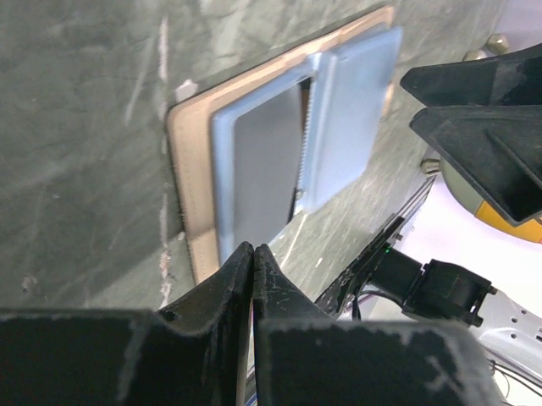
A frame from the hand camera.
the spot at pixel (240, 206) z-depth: 16.1 cm
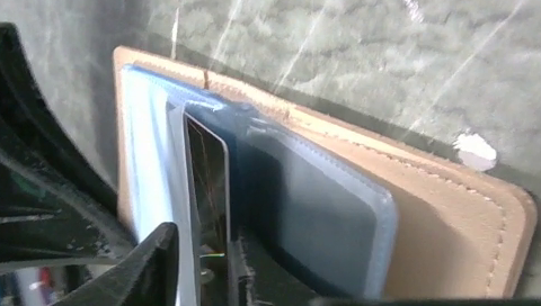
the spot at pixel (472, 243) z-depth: 9.2 cm
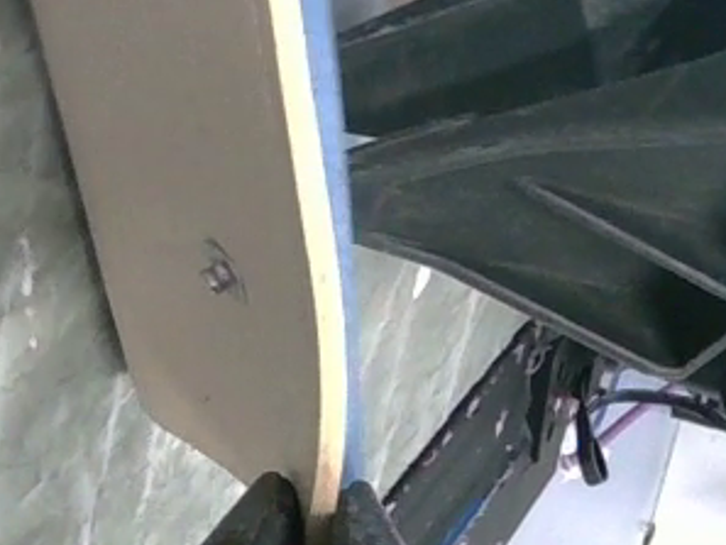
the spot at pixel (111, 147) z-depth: 15.2 cm
